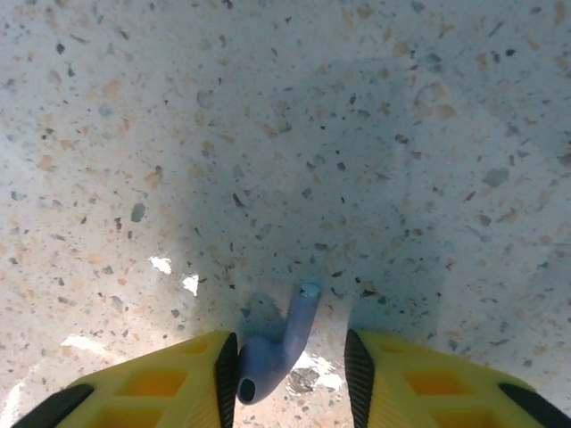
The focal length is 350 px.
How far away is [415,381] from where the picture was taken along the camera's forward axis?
0.069m

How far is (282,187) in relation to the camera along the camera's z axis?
3.27 inches

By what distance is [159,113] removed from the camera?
82 millimetres

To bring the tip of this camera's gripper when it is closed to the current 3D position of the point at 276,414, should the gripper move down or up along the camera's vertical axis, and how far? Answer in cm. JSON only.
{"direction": "down", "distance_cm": 2.3}

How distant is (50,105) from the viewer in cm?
8.4

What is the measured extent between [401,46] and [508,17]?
21 millimetres

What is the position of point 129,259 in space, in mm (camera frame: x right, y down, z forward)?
(-42, 11, 93)

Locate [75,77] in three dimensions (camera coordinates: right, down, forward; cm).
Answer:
(-5.0, -3.3, 8.2)

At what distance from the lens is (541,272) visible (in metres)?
0.081

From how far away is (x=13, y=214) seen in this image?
0.094 metres

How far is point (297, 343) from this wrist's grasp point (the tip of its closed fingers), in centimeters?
0.3

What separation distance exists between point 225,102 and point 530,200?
72 millimetres

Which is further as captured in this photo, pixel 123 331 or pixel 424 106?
pixel 123 331

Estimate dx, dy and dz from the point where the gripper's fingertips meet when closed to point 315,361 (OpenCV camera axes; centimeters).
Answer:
(0.6, 0.5, 0.2)

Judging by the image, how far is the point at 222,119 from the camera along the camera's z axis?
8.0 centimetres

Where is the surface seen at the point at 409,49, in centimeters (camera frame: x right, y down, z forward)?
(2.6, -3.5, 7.2)

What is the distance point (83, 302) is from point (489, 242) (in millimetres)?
109

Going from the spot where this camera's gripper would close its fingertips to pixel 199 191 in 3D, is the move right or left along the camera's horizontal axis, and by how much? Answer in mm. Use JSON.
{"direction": "left", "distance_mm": 23}

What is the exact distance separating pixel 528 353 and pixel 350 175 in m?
0.064

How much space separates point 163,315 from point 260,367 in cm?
3.2

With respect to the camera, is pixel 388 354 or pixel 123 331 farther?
pixel 123 331

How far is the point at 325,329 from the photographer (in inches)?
3.62

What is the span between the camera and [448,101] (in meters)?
0.074

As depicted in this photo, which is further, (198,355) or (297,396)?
(297,396)

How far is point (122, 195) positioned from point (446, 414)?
84mm
